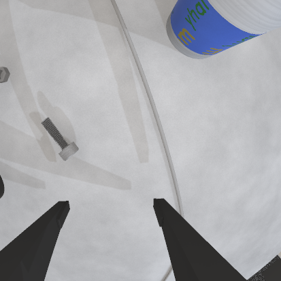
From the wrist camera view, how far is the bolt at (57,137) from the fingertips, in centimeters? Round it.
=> 7 cm
